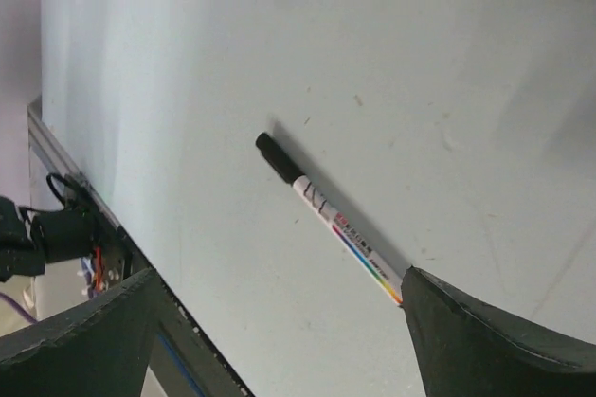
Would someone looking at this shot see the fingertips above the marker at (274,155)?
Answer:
nope
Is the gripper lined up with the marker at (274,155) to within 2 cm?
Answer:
nope
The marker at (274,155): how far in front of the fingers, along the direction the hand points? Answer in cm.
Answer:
11.6
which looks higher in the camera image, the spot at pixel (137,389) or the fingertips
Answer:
the fingertips
